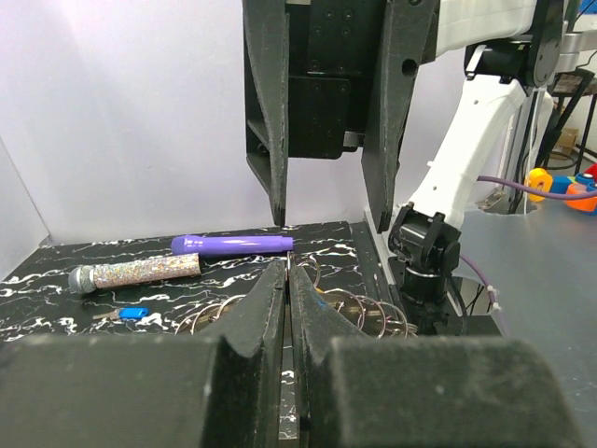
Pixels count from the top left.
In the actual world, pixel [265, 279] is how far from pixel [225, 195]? 68.8 cm
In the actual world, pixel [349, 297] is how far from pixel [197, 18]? 53.5 cm
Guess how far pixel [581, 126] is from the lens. 251.5 cm
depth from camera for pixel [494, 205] 77.0 cm
